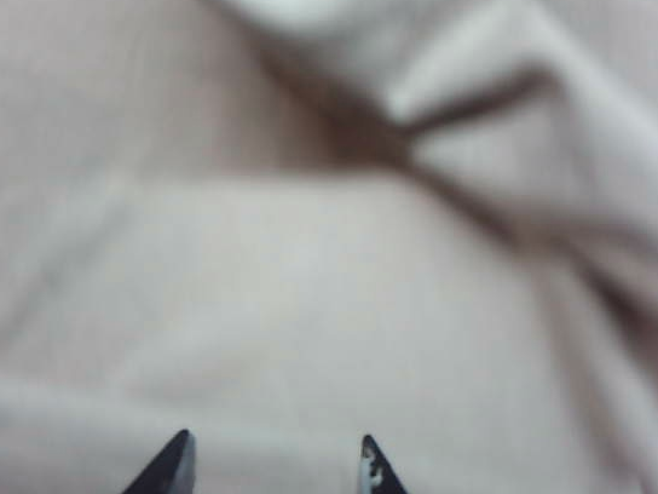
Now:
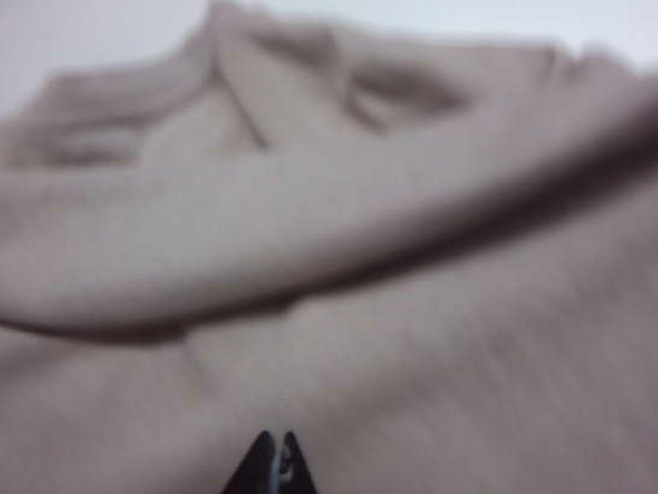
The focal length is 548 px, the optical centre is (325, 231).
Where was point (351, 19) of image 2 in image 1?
out of view
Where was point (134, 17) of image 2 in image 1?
out of view
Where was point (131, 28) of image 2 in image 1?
out of view
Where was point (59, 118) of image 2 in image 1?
out of view
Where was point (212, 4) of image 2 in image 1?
out of view
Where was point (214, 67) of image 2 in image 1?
out of view
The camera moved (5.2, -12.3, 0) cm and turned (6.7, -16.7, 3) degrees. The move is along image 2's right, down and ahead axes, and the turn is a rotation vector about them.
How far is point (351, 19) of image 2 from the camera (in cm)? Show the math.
Match in image 1: out of view, so can't triangulate
Depth: about 21.0 cm
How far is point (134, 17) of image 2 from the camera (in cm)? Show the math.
Match in image 1: out of view, so can't triangulate
Depth: about 29.1 cm
